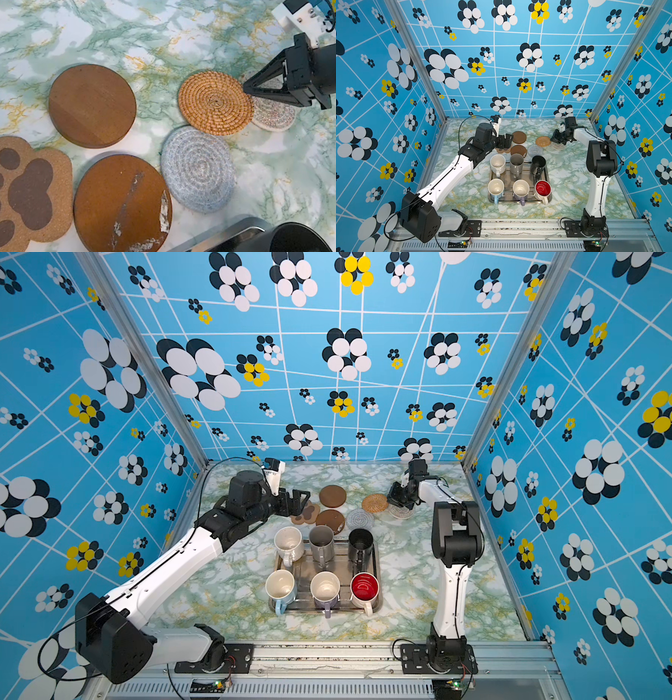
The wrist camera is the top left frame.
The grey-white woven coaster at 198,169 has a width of 10 cm.
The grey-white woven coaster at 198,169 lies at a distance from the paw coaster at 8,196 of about 22 cm.
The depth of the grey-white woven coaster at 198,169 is 41 cm.
